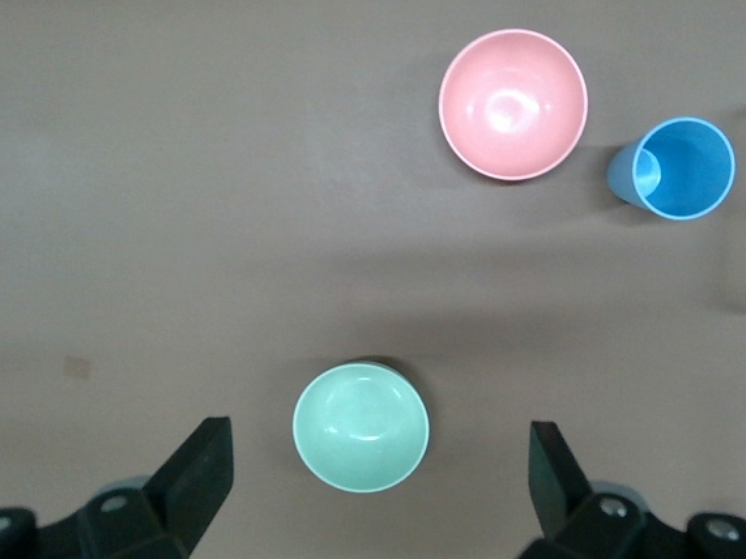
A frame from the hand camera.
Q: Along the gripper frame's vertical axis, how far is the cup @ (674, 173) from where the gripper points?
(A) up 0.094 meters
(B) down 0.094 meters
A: A
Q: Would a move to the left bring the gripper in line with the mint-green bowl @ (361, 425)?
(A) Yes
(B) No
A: A
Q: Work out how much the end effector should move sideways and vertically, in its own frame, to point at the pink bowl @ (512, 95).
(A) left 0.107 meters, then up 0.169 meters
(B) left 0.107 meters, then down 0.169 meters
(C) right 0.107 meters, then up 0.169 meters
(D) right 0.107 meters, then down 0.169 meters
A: C
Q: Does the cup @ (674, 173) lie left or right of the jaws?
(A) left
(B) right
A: B
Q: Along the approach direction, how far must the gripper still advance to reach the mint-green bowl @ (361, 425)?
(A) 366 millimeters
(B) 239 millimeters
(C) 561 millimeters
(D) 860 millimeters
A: A
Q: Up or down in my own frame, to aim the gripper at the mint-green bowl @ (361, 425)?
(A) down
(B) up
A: A
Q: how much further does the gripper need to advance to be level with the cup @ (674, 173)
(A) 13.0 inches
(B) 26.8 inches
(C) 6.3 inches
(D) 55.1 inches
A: A
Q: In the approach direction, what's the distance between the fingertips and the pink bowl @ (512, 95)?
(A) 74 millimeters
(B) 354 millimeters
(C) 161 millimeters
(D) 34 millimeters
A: B
